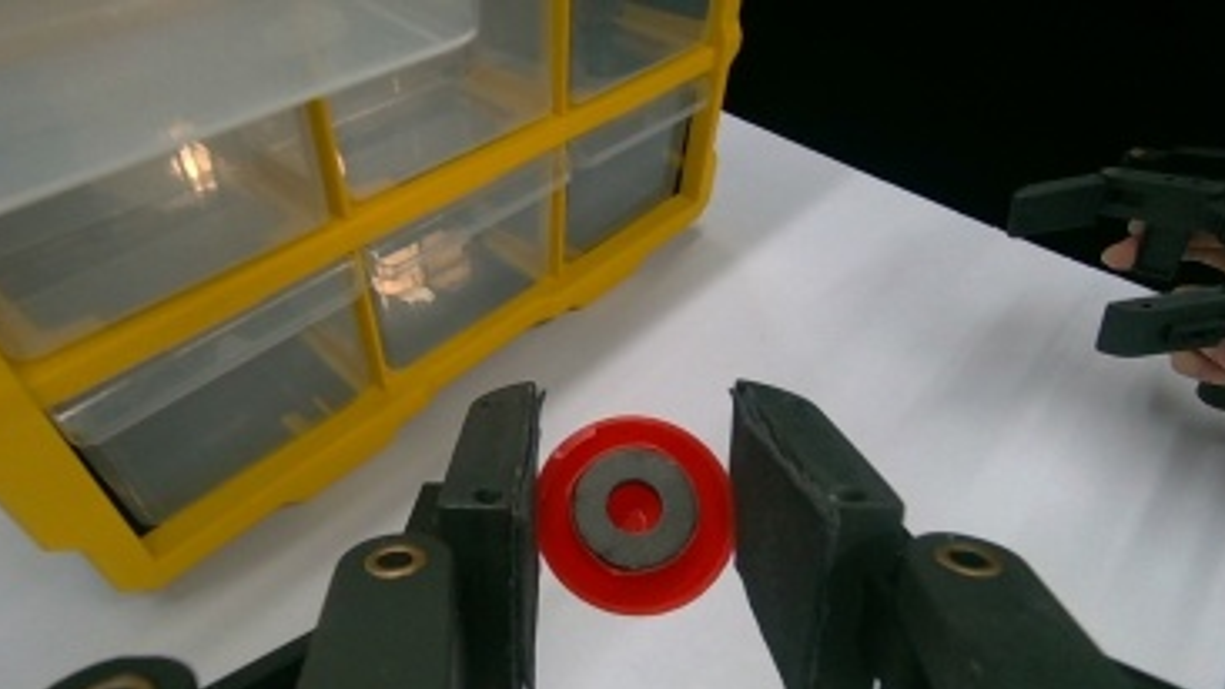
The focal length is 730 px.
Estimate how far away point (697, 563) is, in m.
0.089
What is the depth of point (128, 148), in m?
0.124
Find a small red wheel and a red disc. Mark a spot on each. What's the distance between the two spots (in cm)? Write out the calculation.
Small red wheel: pixel (634, 489), depth ≈ 8.8 cm
Red disc: pixel (640, 593), depth ≈ 8.7 cm
Difference across the image ≈ 1.2 cm
Depth difference = 8.8 - 8.7 = 0.1 cm
Straight-line distance = sqrt(difference across the image^2 + depth difference^2) = sqrt(1.2^2 + 0.1^2) = 1.2 cm
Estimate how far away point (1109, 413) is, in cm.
38.5
